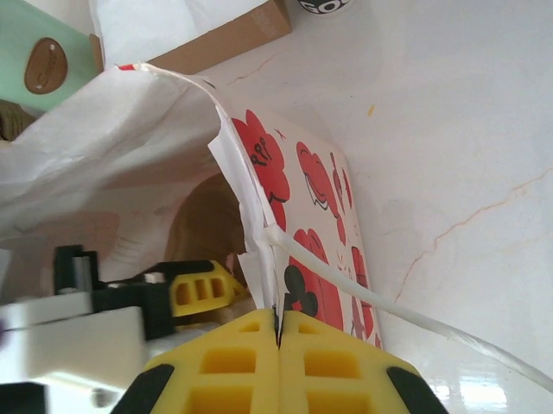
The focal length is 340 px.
(1) Work out which of the spot at pixel (296, 369) and the spot at pixel (327, 94) is closer to the camera.
Solution: The spot at pixel (296, 369), by the look of it.
(2) What distance is the spot at pixel (468, 373) from the camera at?
Solution: Close to 29.1 centimetres.
(3) Could you estimate how far the cardboard box at (225, 40) is from the camera?
Solution: Roughly 33.6 centimetres from the viewpoint.
(4) What distance separates the spot at pixel (193, 59) from the camera?
Solution: Depth: 35.7 centimetres.
(5) What's the depth to the spot at pixel (296, 108)?
Solution: Depth: 34.5 centimetres.
(6) Along the viewing direction, how far away is the spot at pixel (395, 218)?
Solution: Its depth is about 31.3 centimetres.
